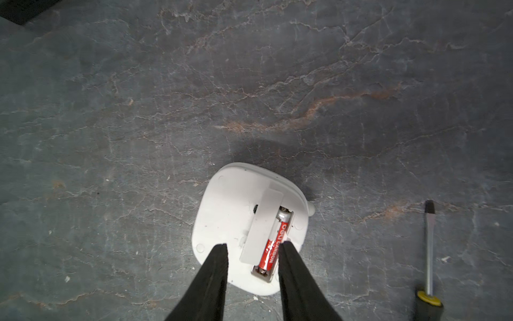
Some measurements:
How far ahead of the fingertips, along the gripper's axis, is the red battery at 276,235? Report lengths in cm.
3.8
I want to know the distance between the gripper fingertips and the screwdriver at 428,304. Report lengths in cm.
16.5
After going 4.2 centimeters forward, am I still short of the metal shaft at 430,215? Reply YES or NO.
YES
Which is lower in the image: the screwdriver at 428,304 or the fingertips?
the screwdriver at 428,304
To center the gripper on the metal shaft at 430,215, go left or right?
right
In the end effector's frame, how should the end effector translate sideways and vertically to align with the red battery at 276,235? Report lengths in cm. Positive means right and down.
[1.8, 2.8]
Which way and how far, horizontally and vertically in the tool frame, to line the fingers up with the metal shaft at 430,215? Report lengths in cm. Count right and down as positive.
[15.3, 2.5]
